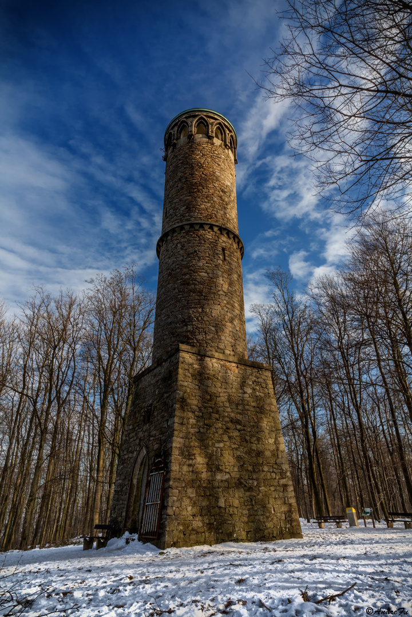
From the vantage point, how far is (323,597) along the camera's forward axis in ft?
9.75

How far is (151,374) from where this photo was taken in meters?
9.29

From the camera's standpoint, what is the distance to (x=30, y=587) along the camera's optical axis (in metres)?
3.81

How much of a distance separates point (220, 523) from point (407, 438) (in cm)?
1632

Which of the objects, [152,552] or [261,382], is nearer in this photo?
[152,552]

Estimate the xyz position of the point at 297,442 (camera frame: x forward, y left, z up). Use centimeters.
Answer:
(2258, -638, -932)

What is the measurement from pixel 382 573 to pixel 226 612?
1.94 meters

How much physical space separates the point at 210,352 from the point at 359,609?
20.4 ft

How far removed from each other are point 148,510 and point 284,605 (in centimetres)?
511

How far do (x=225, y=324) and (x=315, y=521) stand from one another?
44.5ft

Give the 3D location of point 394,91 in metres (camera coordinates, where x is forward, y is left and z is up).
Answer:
(3.87, -2.24, 2.58)

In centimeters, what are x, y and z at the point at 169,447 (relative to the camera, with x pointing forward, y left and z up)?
(705, 80, -301)

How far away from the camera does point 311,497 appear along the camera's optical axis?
72.3ft

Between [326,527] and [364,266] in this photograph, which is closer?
[364,266]

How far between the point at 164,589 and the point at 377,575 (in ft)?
7.66

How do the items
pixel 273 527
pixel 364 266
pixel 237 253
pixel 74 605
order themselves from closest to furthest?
pixel 74 605 < pixel 273 527 < pixel 364 266 < pixel 237 253

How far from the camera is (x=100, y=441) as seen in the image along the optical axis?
12.5m

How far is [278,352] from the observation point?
17.3 meters

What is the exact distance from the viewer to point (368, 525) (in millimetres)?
12508

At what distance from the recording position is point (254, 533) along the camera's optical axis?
7.18 m

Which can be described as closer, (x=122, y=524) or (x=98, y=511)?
(x=122, y=524)

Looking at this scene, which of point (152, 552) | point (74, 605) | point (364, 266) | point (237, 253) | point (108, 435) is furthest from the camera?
point (108, 435)

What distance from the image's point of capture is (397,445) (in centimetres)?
1232
